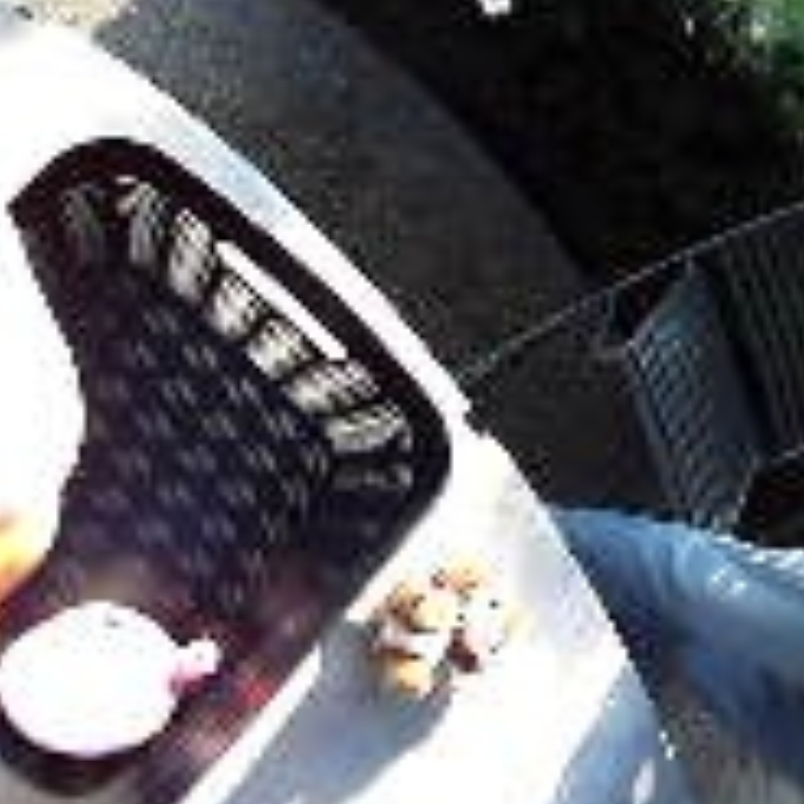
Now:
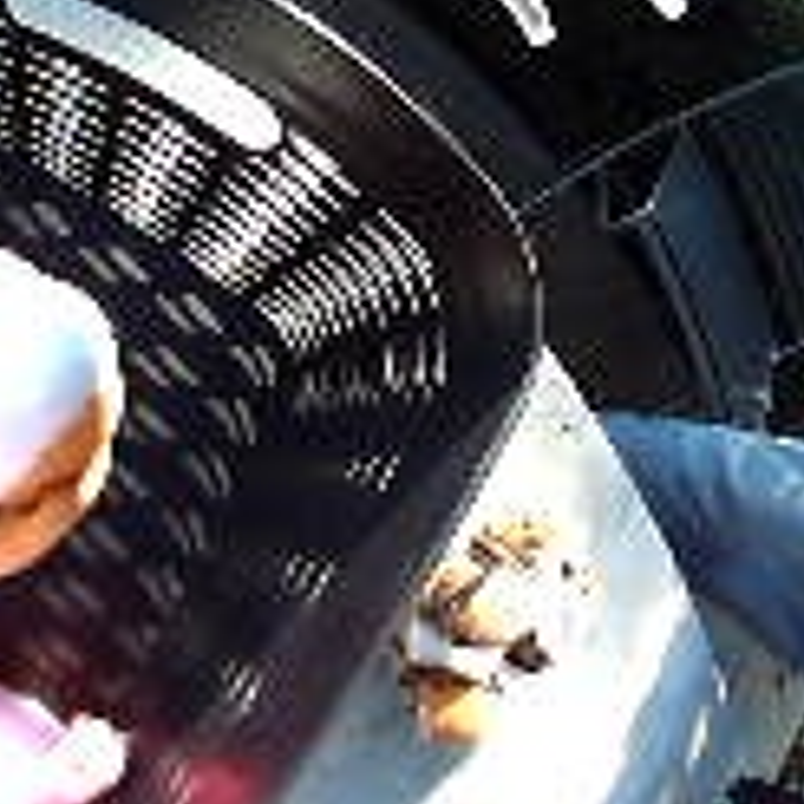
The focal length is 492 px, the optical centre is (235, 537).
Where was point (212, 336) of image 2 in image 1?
[289, 436]
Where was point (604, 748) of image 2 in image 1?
[549, 761]
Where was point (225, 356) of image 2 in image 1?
[295, 448]
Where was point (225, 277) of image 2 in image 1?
[301, 404]
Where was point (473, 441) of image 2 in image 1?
[407, 512]
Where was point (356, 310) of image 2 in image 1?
[369, 437]
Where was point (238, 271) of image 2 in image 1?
[309, 402]
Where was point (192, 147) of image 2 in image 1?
[296, 345]
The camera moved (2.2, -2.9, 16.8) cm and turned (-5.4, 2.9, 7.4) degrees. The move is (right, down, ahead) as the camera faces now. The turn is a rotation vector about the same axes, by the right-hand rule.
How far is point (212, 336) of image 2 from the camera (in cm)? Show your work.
In image 1: (289, 436)
Lens distortion: too large to triangulate
Estimated depth ≈ 22.1 cm
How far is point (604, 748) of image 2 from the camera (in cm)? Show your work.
In image 1: (549, 761)
Lens distortion: too large to triangulate
Estimated depth ≈ 39.7 cm
